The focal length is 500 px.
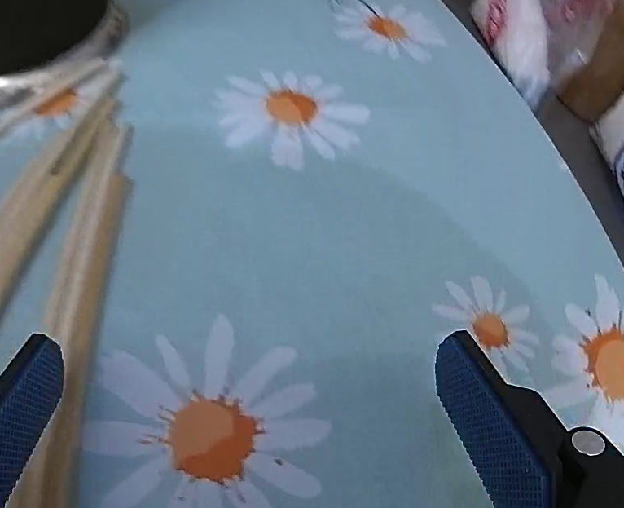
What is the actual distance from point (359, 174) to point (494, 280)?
0.063m

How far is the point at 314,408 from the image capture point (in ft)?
0.435

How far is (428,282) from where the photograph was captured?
16.2 centimetres

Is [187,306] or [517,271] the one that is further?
[517,271]

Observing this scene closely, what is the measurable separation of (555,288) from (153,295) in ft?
0.453

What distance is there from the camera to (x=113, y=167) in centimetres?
16.6

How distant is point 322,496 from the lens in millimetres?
119

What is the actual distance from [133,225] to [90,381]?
5.5cm

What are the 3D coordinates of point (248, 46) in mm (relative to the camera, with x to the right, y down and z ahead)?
(-29, -99, 225)

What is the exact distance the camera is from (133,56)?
0.209 m

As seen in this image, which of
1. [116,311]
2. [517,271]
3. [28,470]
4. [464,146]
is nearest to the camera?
[28,470]

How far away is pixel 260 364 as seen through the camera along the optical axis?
0.138 meters

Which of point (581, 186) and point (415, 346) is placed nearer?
point (415, 346)

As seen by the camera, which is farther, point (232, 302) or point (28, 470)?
point (232, 302)

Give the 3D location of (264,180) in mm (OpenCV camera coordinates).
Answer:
(-17, -26, 176)

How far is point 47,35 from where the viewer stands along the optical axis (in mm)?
174

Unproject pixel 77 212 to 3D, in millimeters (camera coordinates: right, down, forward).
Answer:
(-78, -13, 154)

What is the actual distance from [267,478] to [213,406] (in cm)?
2.4

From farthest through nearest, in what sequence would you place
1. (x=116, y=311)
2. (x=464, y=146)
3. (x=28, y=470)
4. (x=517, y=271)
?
(x=464, y=146)
(x=517, y=271)
(x=116, y=311)
(x=28, y=470)

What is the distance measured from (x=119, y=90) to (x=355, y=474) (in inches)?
6.79

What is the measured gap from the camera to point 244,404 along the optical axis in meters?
0.130

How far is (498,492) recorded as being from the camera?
3.34 inches

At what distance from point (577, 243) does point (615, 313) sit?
33mm
